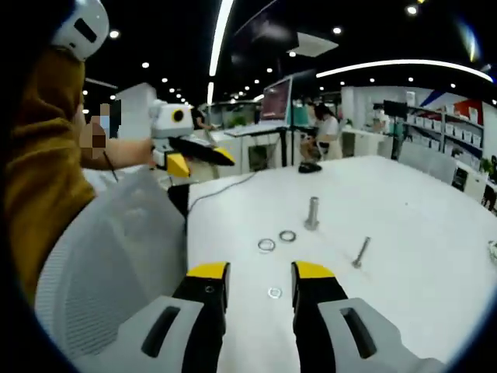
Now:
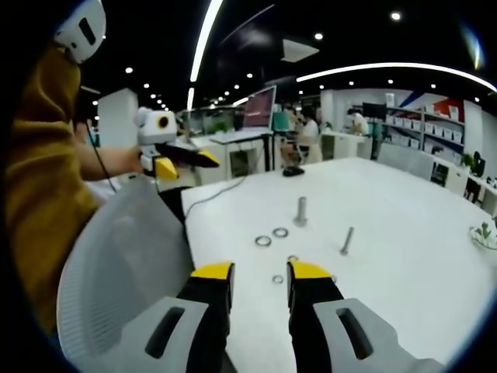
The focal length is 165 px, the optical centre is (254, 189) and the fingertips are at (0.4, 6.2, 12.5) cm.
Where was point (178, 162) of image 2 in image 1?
[192, 157]
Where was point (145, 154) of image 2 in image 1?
[158, 148]
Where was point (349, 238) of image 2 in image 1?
[364, 249]
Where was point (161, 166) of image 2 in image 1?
[172, 162]
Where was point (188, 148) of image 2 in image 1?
[203, 143]
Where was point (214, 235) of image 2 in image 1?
[218, 233]
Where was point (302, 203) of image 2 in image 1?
[314, 204]
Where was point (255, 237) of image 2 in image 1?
[259, 239]
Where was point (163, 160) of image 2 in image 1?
[175, 156]
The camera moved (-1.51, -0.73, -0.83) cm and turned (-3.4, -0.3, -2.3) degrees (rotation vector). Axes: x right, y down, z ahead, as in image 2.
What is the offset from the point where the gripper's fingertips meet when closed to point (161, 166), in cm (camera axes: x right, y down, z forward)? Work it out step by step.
Match in image 1: (172, 162)
Lens distortion: too large to triangulate
Estimated depth ≈ 20.9 cm
Right of the camera ≈ -13.4 cm
Down from the camera ≈ -3.3 cm
Offset = (right, down, depth) - fingertips = (-13.4, -3.3, 20.9) - (0.4, 6.2, 12.5) = (-13.8, -9.5, 8.4) cm
Would the fingertips close on that exact spot? no
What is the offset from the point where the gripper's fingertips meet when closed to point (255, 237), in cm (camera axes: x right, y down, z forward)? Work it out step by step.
Match in image 1: (259, 239)
Lens distortion: small
With the camera's turn undone = (259, 239) rotated by (3.4, 0.3, 2.3) degrees = (258, 229)
Disparity in y = 229 - 237 = -8 px, too small to triangulate
Estimated depth ≈ 34.4 cm
Right of the camera ≈ 0.2 cm
Down from the camera ≈ 10.2 cm
Offset = (right, down, depth) - fingertips = (0.2, 10.2, 34.4) - (0.4, 6.2, 12.5) = (-0.2, 4.0, 21.9) cm
Would the fingertips close on that exact spot? no
